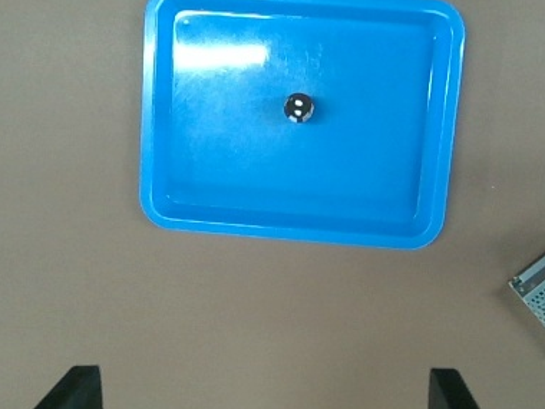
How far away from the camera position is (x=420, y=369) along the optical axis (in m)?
0.661

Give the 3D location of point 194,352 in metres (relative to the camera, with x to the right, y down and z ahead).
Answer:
(-0.094, 0.178, 0.681)

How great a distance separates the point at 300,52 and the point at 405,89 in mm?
122

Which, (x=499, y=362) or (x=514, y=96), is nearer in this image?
(x=514, y=96)

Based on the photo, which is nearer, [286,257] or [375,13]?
[375,13]

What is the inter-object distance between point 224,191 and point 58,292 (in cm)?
23.8

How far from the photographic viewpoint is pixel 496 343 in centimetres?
64.7

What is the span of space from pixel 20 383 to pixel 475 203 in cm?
59.3

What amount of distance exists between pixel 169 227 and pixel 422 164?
11.38 inches

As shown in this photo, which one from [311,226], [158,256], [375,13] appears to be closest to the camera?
[375,13]

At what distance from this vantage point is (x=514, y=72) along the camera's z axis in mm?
588

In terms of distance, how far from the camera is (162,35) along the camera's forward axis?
59.6 centimetres

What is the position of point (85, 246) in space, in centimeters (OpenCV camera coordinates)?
(-22.0, 4.9, 66.6)

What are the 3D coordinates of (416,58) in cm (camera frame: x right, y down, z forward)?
(15.7, -15.9, 59.3)

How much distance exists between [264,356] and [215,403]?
0.288 feet

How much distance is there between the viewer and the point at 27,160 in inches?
25.68

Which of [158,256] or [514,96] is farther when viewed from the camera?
[158,256]

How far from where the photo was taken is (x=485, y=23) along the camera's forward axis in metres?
0.581

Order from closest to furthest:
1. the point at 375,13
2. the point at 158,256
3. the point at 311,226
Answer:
the point at 375,13, the point at 311,226, the point at 158,256

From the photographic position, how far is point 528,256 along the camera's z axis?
0.624 metres

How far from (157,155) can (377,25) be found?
28.0 centimetres

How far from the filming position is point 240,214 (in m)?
0.632

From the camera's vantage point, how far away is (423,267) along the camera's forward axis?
0.637 meters
